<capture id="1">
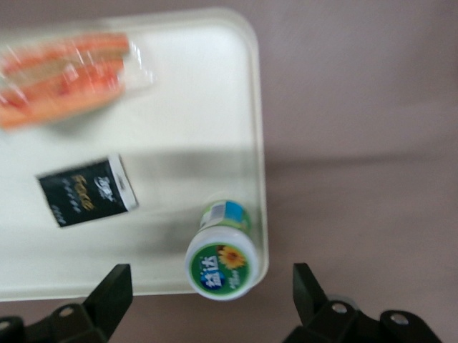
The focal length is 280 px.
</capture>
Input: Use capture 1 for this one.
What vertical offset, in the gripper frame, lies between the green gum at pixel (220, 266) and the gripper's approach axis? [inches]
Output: down 0.9
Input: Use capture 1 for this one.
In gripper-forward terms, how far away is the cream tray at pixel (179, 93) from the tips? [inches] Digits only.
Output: 4.3
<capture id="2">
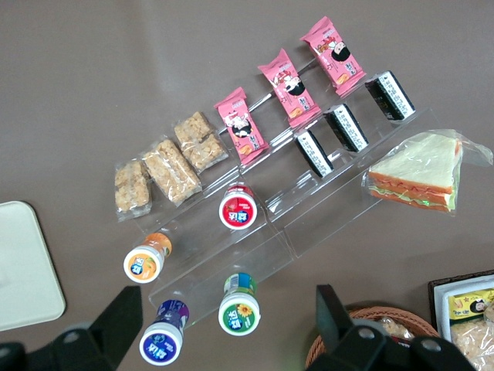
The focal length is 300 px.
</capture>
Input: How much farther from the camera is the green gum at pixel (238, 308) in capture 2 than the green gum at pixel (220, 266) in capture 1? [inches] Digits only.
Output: 7.5
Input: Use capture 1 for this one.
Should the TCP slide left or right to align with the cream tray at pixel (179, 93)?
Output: left
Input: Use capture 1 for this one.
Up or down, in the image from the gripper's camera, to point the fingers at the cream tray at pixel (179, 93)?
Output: up
